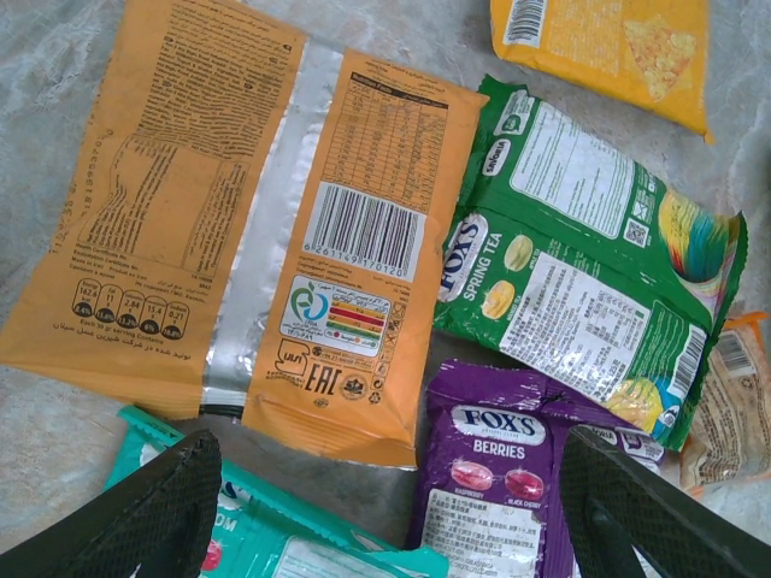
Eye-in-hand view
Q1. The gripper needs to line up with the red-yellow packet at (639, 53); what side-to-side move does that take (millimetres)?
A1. Right by 130 mm.

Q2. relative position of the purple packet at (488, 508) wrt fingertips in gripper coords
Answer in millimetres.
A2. Right by 42 mm, down by 96 mm, forward by 62 mm.

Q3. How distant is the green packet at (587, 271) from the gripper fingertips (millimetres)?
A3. About 155 mm.

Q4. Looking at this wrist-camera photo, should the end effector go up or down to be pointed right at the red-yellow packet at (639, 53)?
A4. Up.

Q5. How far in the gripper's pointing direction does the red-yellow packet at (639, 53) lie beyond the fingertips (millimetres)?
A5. About 204 mm.

